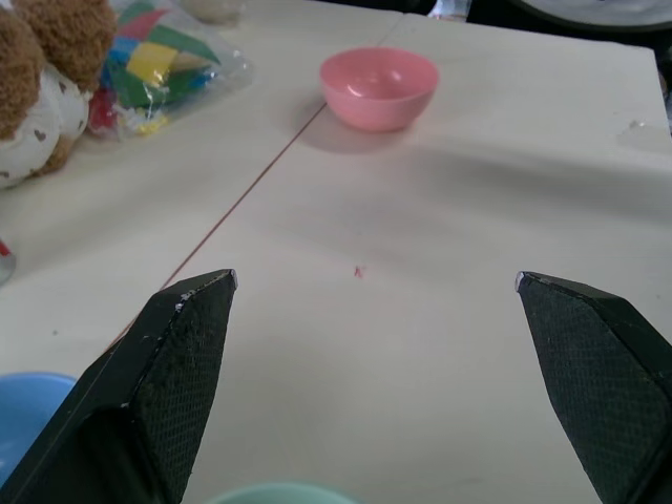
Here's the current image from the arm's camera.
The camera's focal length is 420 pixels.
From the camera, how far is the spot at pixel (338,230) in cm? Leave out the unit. 33.6
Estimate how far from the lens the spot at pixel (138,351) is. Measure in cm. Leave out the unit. 6.3
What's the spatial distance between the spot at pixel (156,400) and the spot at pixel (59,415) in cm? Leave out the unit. 1.3
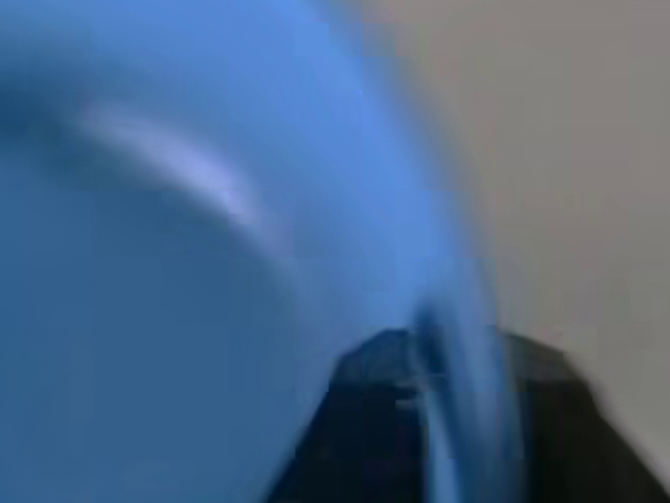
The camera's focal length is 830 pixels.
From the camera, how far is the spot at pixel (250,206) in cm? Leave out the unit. 11.8
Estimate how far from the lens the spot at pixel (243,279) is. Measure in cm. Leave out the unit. 12.1
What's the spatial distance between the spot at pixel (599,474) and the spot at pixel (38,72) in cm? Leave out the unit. 9.5
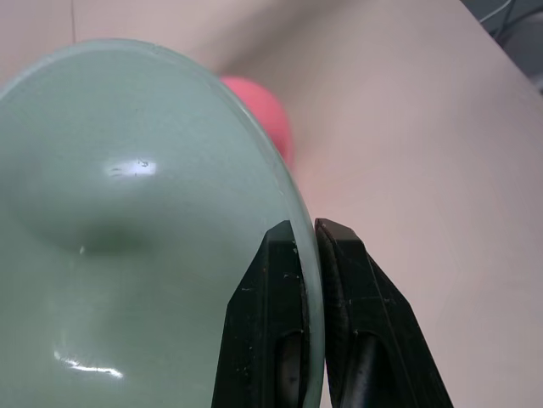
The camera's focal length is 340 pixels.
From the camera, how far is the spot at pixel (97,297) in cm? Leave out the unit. 13.2
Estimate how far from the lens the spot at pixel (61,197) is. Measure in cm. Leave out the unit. 13.1
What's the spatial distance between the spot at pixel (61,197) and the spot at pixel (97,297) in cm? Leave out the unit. 4.2
